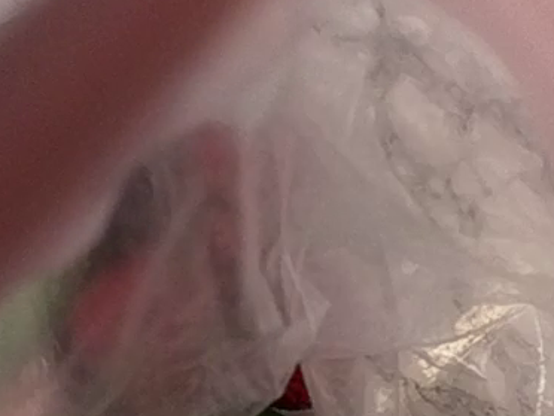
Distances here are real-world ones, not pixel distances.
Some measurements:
- How far apart, point to point, are point (387, 69) and point (384, 369)? Round it.
- About 5 inches.
- please estimate depth for point (376, 206)
Round it.
- About 7 inches.
- What's the distance between point (158, 354) and point (498, 148)? Round it.
- About 6 inches.
- depth of point (451, 146)
Round it.
- About 7 inches.
- Taking depth into account, what's the distance between point (492, 39) and point (451, 146)? Round it.
- About 2 inches.
- Roughly how much farther back than point (158, 354) is point (492, 39)? Round it.
- About 1 inch.
- what depth is point (384, 369) at
Round it.
- About 6 inches.
